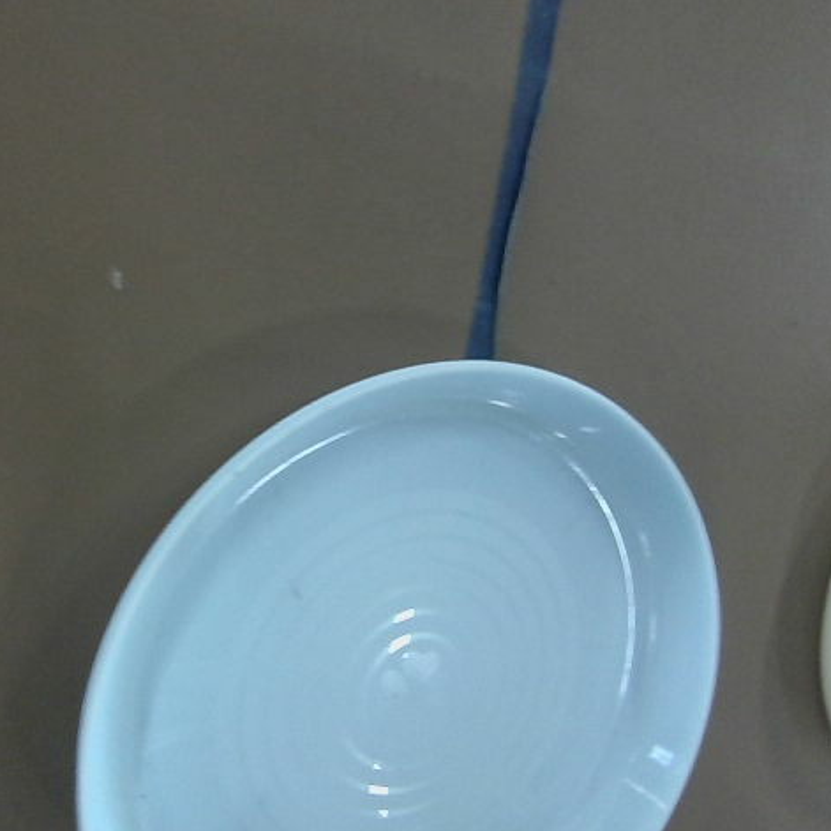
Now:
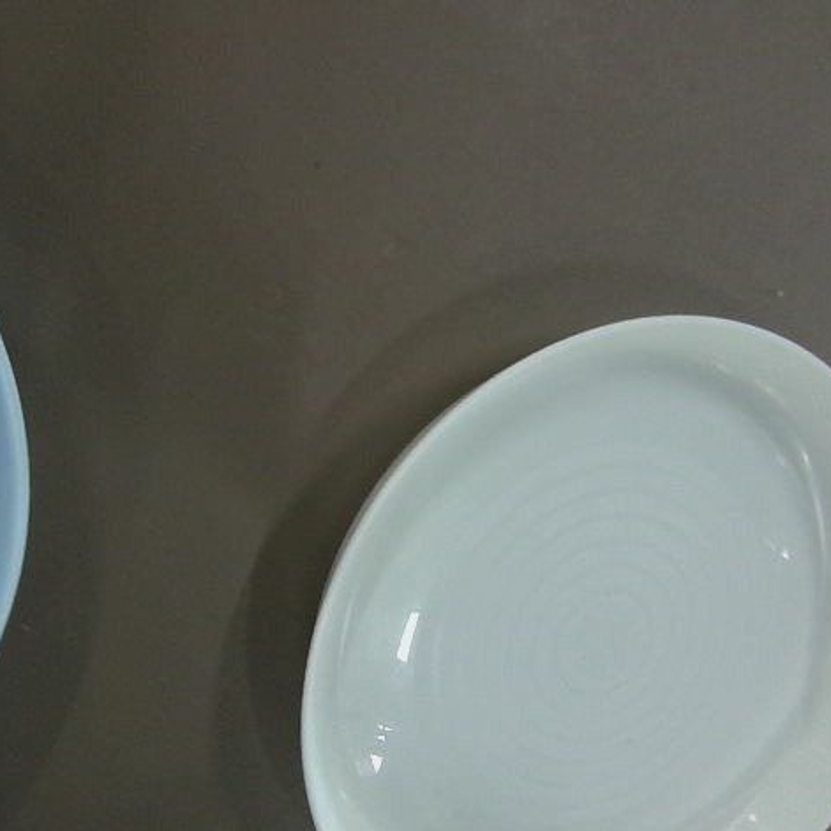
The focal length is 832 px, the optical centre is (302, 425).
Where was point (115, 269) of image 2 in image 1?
[706, 451]
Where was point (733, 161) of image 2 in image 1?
out of view
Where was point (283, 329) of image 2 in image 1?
[792, 454]
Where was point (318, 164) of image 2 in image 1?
[797, 347]
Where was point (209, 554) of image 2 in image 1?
[771, 605]
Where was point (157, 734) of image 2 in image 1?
[758, 723]
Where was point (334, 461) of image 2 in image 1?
[827, 524]
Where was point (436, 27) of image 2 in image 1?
out of view
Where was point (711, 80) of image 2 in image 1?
out of view
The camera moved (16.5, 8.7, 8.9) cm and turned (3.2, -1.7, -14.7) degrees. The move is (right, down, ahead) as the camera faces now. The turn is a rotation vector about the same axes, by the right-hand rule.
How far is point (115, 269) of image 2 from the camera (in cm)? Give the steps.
Same point in image 1: (706, 451)
Lens distortion: small
With the camera's turn undone = (706, 451) rotated by (-3.2, 1.7, 14.7) degrees = (713, 605)
Parallax in x = 713 - 115 = 598 px
Pixels from centre = 713 - 302 = 411 px
Depth = (focal length * move right - pixels from centre * move ahead) / parallax = (832 * 16.5 - 411 * 8.9) / 598 = (13728 - 3657.9) / 598 = 10070.1 / 598 = 16.8 cm
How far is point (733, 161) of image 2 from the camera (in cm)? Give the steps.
Same point in image 1: out of view, so can't triangulate
Depth by eye: about 20.3 cm
